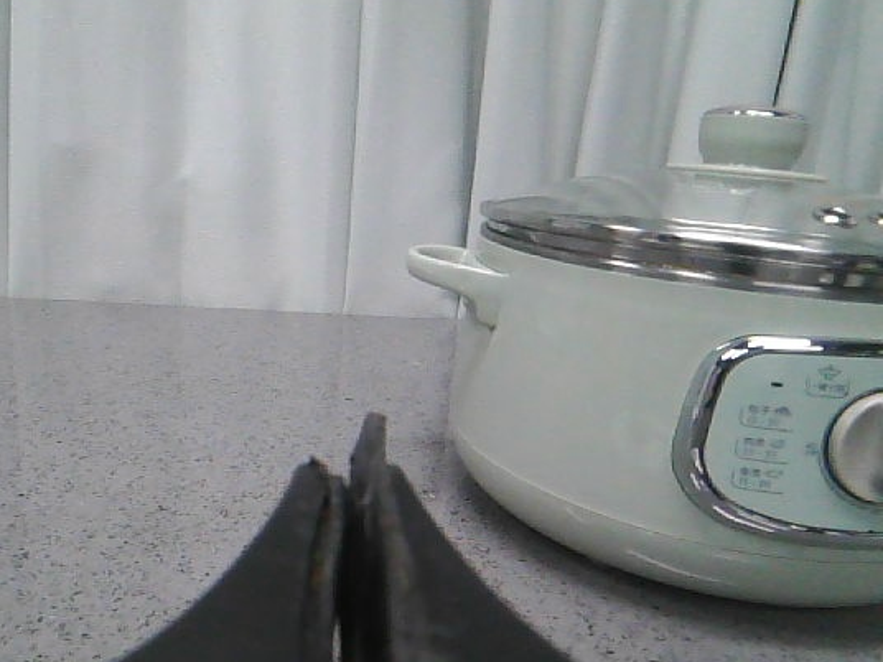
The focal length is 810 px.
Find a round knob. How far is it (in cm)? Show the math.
Location: (752, 137)
Endpoints: (750, 166), (754, 107)
Size in pixels = √((754 - 750)² + (166 - 107)²) = 59 px
Actual size ≈ 2.6 cm
Depth = focal length · actual size / size in pixels = 810 · 2.6 / 59 = 35.7 cm
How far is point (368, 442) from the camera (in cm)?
14.4
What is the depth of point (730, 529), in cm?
29.3
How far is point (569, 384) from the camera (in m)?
0.321
